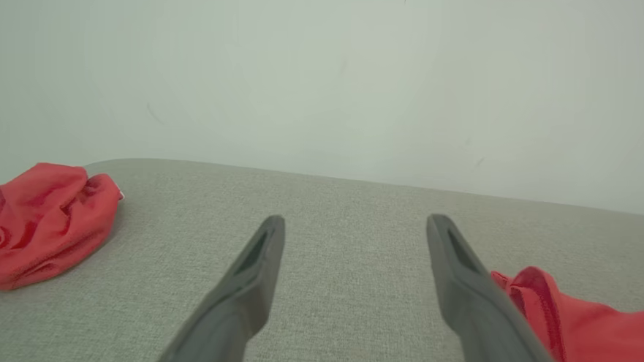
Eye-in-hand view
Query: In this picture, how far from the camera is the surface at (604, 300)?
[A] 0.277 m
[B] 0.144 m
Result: [A]
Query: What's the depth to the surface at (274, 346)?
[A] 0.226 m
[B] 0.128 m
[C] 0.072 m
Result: [A]
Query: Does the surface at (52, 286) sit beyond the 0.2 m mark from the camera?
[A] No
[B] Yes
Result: [B]
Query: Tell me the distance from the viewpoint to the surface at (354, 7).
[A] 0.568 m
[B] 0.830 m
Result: [A]
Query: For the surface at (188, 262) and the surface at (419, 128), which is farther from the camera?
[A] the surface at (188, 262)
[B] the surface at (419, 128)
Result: [B]
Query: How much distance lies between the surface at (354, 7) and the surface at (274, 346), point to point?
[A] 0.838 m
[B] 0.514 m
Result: [B]
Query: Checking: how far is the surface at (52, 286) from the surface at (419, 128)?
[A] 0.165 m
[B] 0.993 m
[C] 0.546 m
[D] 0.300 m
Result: [C]
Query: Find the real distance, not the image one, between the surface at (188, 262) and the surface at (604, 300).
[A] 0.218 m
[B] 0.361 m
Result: [B]
